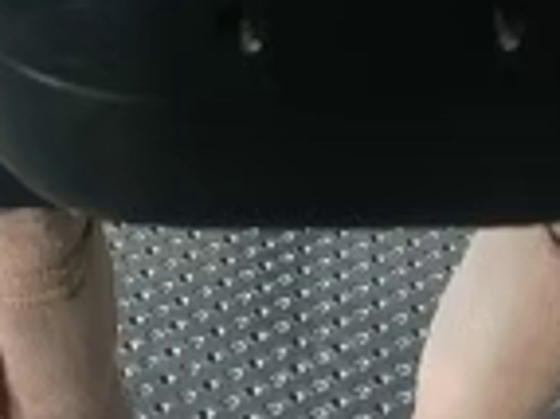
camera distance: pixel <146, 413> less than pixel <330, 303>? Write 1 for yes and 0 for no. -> 1
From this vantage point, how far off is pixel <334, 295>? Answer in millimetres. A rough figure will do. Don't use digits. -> Six hundred seventeen millimetres
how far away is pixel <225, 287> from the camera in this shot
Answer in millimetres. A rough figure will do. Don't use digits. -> Six hundred eight millimetres
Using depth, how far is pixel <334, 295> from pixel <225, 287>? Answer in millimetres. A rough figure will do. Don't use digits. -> Fifty-seven millimetres
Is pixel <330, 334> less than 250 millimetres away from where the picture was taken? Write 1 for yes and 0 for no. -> 0
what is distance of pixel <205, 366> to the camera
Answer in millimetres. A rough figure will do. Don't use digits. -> Five hundred fifty-four millimetres
